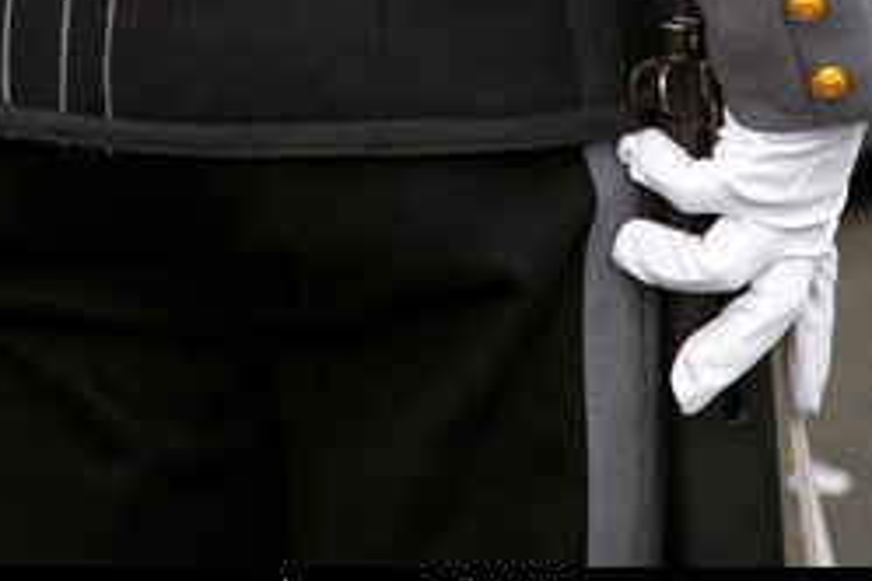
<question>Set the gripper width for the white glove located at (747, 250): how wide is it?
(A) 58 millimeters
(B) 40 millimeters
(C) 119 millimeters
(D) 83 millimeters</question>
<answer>C</answer>
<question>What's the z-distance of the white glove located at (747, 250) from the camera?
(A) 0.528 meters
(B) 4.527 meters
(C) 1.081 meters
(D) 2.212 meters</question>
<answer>D</answer>
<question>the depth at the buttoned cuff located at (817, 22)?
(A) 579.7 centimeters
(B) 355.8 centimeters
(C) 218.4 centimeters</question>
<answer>C</answer>
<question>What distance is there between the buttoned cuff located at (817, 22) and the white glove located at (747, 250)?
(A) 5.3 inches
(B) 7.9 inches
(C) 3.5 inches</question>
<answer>A</answer>
